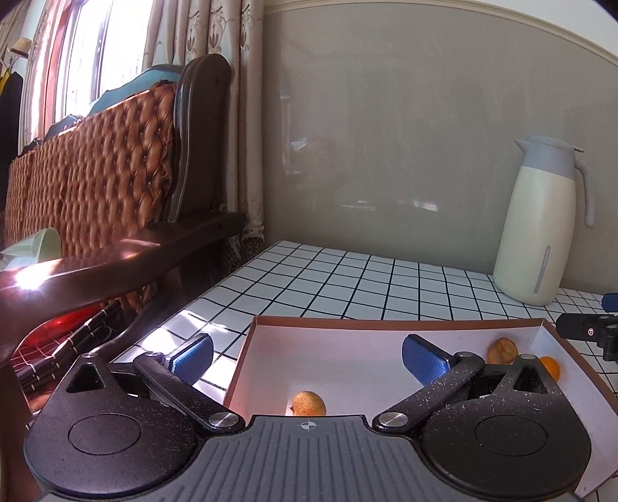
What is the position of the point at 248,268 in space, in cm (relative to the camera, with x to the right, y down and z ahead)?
(-10.0, 0.4, 46.8)

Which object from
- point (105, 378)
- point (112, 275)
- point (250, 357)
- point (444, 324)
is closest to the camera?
point (105, 378)

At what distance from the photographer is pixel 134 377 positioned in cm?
7.8

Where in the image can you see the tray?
(568, 351)

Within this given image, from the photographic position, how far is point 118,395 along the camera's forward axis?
0.200 ft

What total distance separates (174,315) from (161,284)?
0.173 metres

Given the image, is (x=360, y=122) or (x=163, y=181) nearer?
(x=163, y=181)

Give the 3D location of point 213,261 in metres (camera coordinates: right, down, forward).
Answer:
(-0.188, -0.011, 0.542)

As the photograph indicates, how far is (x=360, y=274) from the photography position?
46.5 cm

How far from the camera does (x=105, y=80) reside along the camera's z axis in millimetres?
824

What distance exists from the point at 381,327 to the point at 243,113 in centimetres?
49.6

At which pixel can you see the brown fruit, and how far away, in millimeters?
[308,402], 190 millimeters

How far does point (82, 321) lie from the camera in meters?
0.413

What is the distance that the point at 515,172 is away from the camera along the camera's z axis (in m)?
0.426

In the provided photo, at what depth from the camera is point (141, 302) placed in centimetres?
47.6

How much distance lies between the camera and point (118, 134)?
0.480m

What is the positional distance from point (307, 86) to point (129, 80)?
18.47 inches

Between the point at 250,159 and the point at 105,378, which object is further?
the point at 250,159

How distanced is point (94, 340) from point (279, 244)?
1.351 ft
